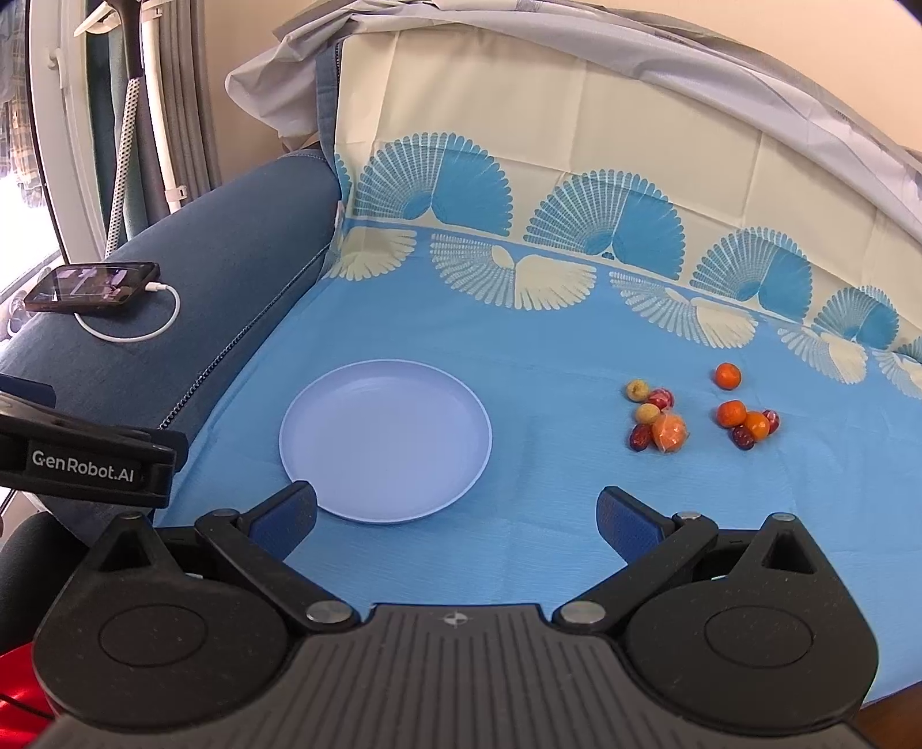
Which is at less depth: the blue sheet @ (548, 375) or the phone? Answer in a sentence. The phone is nearer.
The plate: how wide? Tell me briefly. Roughly 19.8 cm.
